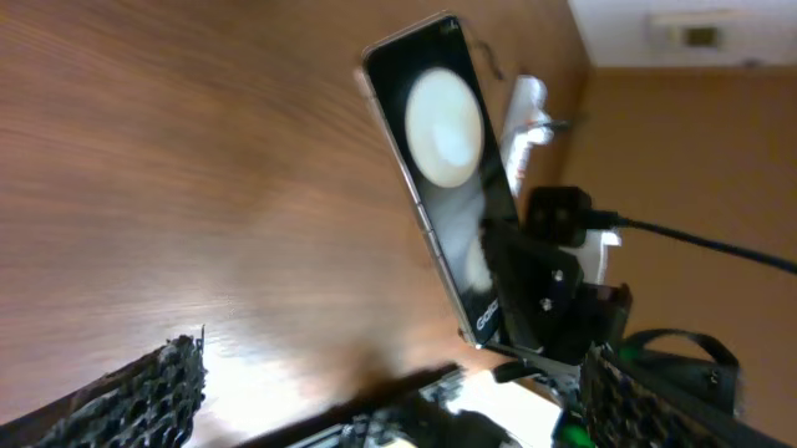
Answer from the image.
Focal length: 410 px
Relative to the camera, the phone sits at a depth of eighteen centimetres.
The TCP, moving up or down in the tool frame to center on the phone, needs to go five centimetres up.
